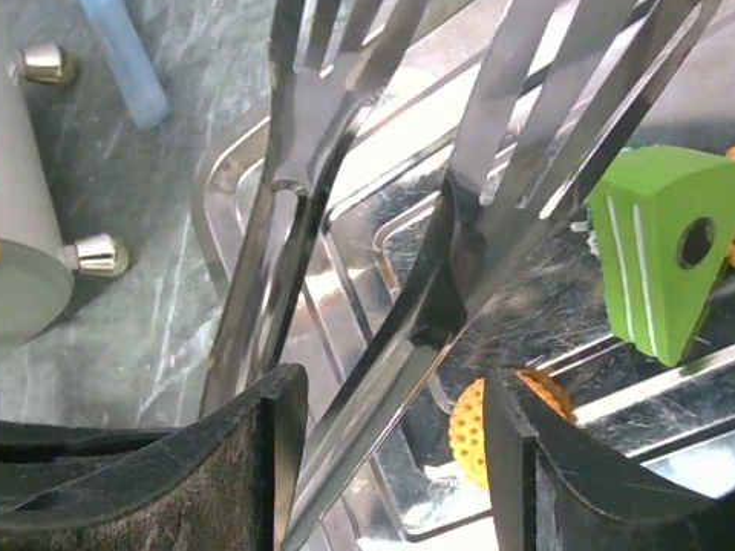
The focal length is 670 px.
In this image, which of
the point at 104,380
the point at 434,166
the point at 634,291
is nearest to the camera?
the point at 634,291

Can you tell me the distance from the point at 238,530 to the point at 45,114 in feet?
1.365

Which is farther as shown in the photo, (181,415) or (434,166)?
(181,415)

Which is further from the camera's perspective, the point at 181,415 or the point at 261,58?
the point at 181,415

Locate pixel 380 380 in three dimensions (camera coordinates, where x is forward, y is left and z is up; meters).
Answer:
(0.148, -0.003, -0.024)

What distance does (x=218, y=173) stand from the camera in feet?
1.150

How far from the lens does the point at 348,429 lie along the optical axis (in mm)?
157

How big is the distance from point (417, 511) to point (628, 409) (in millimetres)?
104

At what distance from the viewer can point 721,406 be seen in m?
0.225

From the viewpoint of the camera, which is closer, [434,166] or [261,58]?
[434,166]

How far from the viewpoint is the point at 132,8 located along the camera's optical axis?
15.72 inches

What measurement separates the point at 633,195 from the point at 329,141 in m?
0.093

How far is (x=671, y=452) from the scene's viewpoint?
0.765 feet

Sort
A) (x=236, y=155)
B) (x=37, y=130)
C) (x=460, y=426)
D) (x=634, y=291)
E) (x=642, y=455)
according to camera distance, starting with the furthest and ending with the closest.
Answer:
(x=37, y=130) > (x=236, y=155) > (x=460, y=426) > (x=642, y=455) > (x=634, y=291)

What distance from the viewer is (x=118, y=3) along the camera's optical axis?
1.278 ft

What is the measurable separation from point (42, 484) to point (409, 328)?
0.092 metres

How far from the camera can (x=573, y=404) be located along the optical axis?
0.831 ft

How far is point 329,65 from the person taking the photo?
15.5cm

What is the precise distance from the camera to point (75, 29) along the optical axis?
1.398ft

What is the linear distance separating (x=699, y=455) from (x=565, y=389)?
53mm

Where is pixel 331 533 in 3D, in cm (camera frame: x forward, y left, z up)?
(30.6, 1.6, -12.0)

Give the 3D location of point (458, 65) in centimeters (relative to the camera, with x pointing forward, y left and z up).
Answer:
(28.5, -3.9, 9.0)

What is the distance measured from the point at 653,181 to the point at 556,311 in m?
0.080
